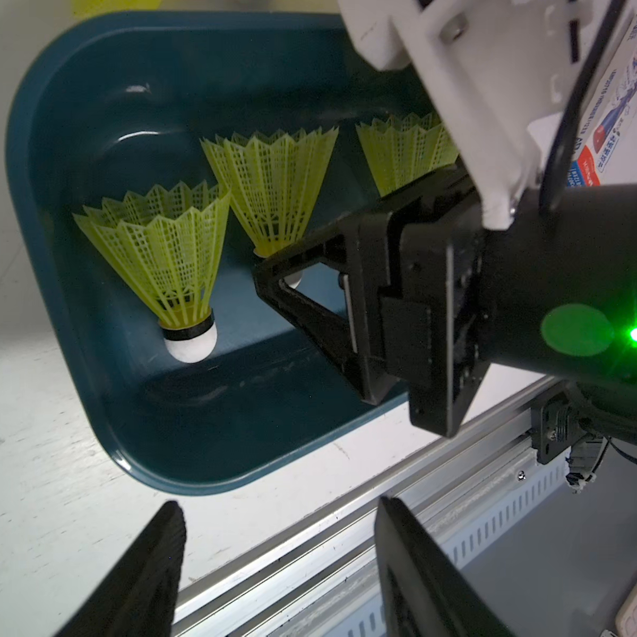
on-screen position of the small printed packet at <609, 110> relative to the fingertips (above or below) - above
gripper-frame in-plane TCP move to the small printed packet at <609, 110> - 302 mm right, then 97 mm up
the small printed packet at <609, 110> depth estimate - 331 mm
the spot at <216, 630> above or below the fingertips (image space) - below
